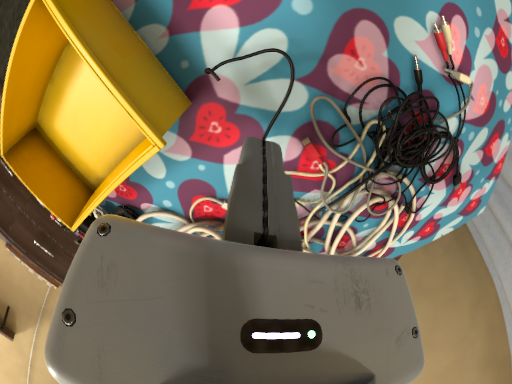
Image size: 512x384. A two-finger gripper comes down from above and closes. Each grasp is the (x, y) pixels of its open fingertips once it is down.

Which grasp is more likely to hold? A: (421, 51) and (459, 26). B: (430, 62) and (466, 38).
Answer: A

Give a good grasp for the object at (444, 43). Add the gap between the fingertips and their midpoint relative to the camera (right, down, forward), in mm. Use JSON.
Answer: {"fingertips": [[436, 77], [459, 49]], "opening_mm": 49, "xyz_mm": [179, -120, 90]}

